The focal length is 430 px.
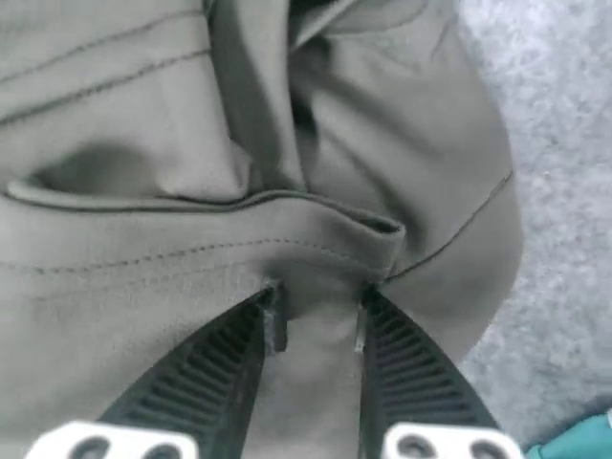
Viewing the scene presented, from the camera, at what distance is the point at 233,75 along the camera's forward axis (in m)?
0.12

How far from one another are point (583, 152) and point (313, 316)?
0.09m

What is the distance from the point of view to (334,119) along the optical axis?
4.73 inches

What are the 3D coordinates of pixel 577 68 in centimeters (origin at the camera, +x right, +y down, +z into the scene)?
(7.3, -4.2, 11.5)

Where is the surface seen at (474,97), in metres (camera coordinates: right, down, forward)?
(0.047, -0.036, 0.120)

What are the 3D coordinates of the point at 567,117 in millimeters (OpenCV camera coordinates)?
(73, -30, 120)

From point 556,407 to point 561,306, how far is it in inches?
1.82

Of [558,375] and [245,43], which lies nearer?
[245,43]

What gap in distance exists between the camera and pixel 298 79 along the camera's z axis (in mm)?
118

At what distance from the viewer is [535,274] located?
13.9 cm

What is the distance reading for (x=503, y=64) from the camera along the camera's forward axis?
0.383 feet

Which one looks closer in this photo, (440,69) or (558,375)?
(440,69)

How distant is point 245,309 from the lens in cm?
11.9

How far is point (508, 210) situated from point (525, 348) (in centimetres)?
5.3

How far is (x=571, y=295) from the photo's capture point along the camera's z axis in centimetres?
14.2

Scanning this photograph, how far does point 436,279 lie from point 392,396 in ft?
0.19

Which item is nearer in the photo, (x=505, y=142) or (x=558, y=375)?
(x=505, y=142)

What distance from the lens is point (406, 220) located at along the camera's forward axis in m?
0.13

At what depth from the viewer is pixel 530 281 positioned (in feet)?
0.46
